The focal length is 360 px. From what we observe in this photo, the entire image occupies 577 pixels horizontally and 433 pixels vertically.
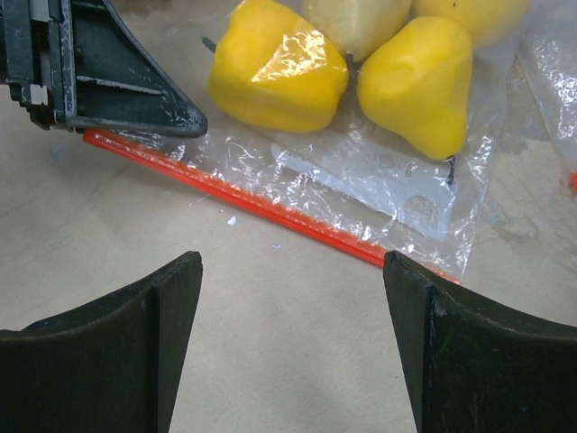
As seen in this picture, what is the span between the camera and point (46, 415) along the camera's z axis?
0.062 metres

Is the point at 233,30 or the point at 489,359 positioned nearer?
the point at 489,359

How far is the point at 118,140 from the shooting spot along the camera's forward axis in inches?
9.33

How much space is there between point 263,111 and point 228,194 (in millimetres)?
61

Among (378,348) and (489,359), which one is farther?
(378,348)

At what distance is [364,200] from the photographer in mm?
251

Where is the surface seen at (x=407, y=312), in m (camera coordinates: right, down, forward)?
(0.039, 0.031, 0.120)

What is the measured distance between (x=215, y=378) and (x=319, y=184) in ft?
0.491

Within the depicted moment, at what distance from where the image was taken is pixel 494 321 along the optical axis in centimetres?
7.5

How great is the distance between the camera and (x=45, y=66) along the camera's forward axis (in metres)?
0.182

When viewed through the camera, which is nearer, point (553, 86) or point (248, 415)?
point (248, 415)

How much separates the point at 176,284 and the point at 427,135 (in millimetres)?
188

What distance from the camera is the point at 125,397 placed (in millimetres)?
84

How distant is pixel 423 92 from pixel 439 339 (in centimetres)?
16.8

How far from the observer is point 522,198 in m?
0.249

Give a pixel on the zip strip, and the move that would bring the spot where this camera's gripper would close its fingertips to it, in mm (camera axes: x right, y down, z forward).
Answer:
(270, 212), offset (-15, -22, 101)

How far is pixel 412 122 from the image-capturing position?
228 millimetres

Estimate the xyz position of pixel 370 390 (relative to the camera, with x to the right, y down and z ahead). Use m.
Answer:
(0.049, 0.108, 0.225)
